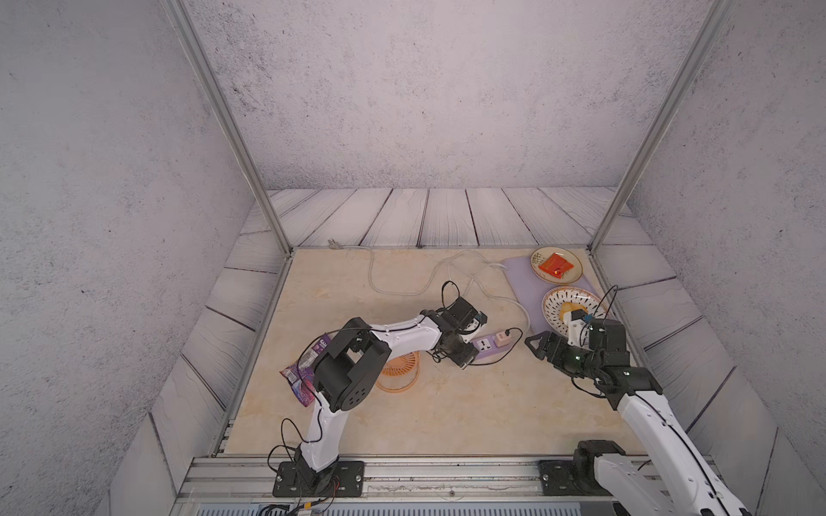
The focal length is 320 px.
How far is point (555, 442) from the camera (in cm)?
80.1
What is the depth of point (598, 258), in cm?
126.0
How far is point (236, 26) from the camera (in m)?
0.747
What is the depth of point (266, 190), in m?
1.072
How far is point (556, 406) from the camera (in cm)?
85.7
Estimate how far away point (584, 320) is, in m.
0.738
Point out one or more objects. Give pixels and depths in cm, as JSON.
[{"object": "beige plate", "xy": [570, 275], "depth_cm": 112.6}, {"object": "aluminium front rail", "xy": [389, 479], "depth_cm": 75.7}, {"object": "red packet", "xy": [556, 264], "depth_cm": 114.3}, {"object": "purple placemat", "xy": [530, 290], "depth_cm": 109.3}]
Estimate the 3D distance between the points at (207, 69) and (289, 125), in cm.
21.2
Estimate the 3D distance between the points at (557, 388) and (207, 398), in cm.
91.4
